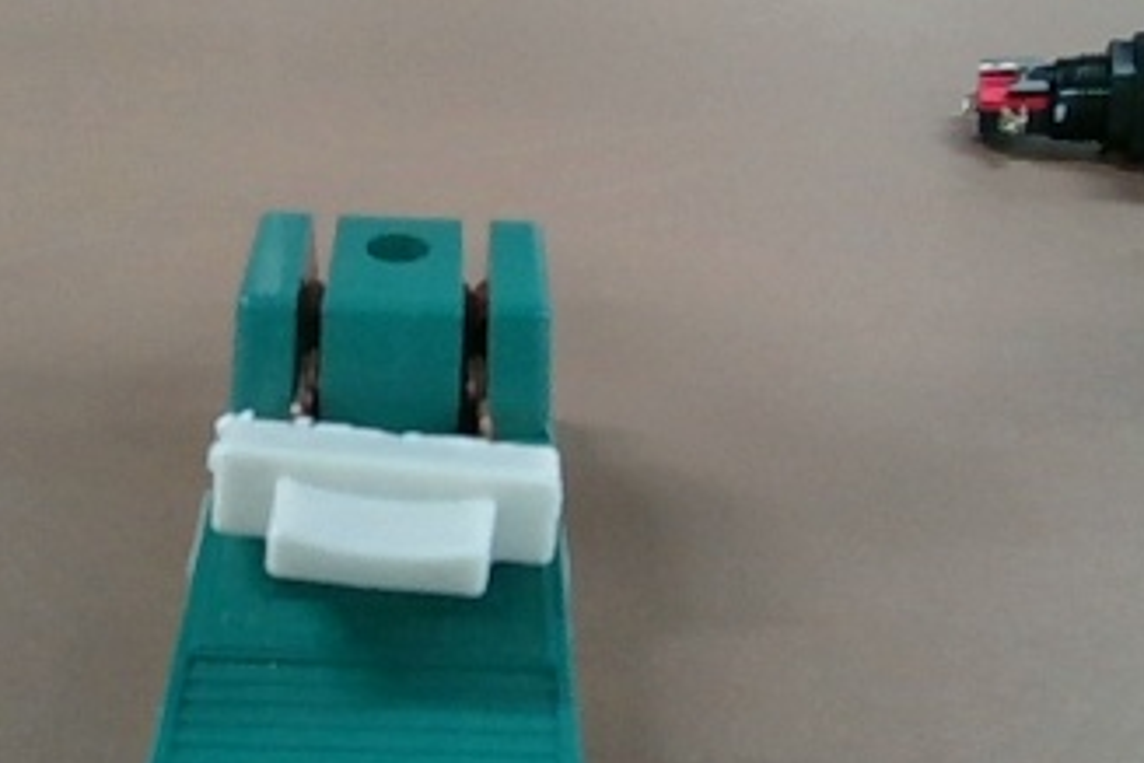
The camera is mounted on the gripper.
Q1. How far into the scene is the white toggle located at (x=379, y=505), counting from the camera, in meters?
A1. The distance between the lens and the white toggle located at (x=379, y=505) is 0.144m.

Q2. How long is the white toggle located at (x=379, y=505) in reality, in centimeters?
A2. Physically, the white toggle located at (x=379, y=505) is about 3.7cm in length.

